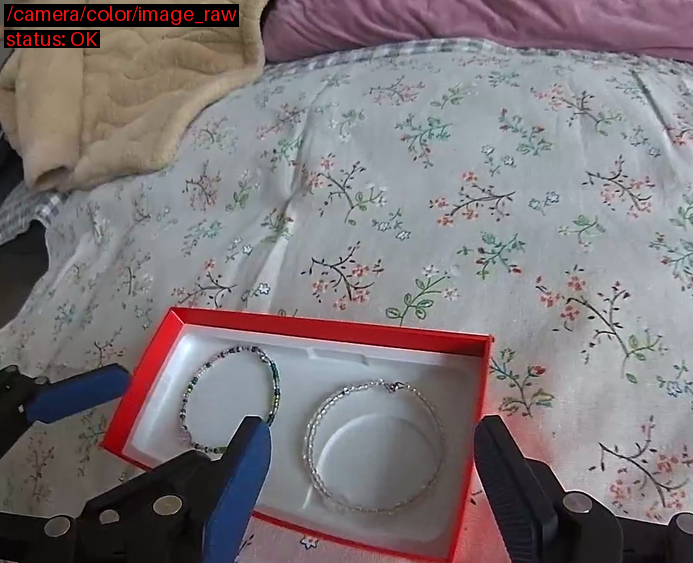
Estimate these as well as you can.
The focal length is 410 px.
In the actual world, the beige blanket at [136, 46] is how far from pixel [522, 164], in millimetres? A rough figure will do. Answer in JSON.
{"value_mm": 700}

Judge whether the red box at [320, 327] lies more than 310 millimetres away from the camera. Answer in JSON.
{"value": false}

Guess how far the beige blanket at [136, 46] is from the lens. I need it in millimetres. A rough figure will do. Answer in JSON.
{"value_mm": 587}

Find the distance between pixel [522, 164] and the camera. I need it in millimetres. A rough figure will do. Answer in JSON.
{"value_mm": 278}

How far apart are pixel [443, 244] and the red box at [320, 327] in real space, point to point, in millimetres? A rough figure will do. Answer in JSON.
{"value_mm": 115}

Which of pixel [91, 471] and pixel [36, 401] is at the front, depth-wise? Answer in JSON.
{"value": "pixel [36, 401]"}

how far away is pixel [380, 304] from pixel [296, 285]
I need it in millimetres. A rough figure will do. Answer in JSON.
{"value_mm": 63}

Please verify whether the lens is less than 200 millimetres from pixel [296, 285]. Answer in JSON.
{"value": false}

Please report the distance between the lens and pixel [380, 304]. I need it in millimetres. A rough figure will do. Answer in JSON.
{"value_mm": 249}

